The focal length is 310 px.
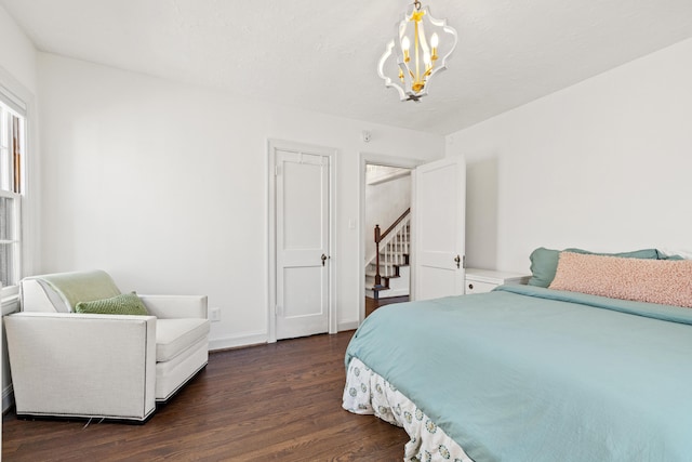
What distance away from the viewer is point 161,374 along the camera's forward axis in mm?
1978

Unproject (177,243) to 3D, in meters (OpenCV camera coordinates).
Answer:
(-1.55, 0.12, 2.89)

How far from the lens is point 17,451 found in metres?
1.59

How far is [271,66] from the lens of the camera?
2586 mm

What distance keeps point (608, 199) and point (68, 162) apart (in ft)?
14.6

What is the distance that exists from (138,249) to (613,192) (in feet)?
13.3

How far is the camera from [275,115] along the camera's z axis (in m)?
3.29

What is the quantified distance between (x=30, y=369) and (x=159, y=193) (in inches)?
60.0

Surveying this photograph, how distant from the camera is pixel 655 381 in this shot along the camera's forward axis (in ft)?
3.16

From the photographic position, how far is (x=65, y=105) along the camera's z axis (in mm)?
2521

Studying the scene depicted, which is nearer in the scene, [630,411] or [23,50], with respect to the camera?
[630,411]

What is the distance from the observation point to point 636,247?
2.44m

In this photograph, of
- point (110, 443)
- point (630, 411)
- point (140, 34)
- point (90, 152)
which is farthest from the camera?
point (90, 152)

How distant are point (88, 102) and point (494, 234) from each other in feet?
13.6

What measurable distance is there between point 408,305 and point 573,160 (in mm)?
2224

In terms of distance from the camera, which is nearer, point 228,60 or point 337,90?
point 228,60

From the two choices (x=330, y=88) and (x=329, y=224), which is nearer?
(x=330, y=88)

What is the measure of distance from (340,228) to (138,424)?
2.42m

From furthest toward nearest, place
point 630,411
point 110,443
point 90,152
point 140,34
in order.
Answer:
point 90,152 > point 140,34 > point 110,443 > point 630,411

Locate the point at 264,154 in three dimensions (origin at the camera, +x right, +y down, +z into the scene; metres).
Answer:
(-0.85, -0.79, 3.24)

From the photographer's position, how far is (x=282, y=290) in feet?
11.0

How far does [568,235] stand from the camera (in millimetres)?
2904

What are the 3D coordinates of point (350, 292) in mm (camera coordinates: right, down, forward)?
(58, 732, 3717)
